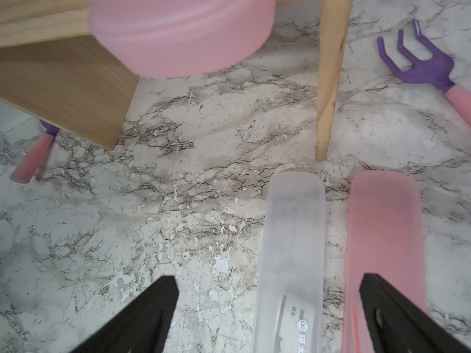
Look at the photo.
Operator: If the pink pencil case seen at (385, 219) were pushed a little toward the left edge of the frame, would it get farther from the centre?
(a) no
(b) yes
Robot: a
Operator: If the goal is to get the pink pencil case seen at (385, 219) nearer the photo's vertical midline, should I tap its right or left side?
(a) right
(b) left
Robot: a
